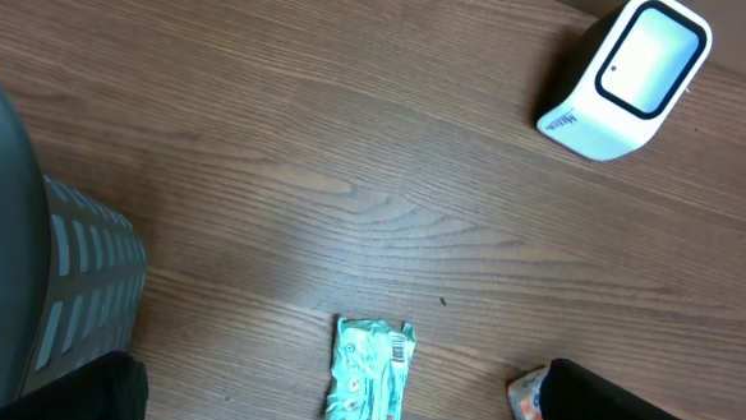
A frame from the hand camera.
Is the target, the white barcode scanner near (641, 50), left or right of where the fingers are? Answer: Right.
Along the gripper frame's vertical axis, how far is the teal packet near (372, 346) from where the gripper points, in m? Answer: Down by 0.184 meters.
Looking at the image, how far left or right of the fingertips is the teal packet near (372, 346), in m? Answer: Right by 0.030 meters.
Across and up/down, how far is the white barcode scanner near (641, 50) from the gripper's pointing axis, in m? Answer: Right by 0.263 meters, up by 0.056 meters.
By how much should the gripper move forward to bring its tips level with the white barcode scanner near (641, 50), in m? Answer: Roughly 0.319 meters.
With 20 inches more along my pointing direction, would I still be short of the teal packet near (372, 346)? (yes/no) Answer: No.
